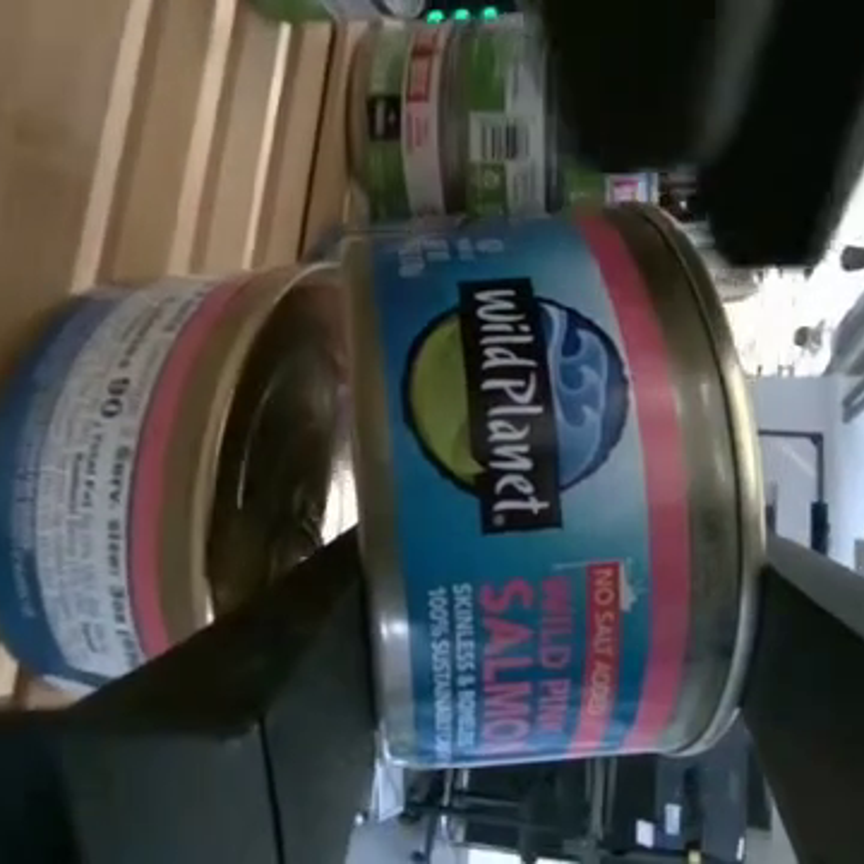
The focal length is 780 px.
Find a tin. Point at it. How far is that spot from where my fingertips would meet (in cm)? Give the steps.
Where the fingertips would meet: pixel (551, 565), depth ≈ 10.9 cm
Tin: pixel (562, 466), depth ≈ 8.5 cm
Forward = object depth − fingertip depth = 8.5 − 10.9 = -2.4 cm
Right of the fingertips ≈ -0.1 cm
Down from the fingertips ≈ -1.5 cm
Straight-line distance = √(forward² + right² + down²) = √((-2.4)² + (-0.1)² + (-1.5)²) = 2.8 cm
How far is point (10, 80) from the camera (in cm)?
12.4
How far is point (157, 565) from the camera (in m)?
0.11
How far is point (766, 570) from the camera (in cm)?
8.9
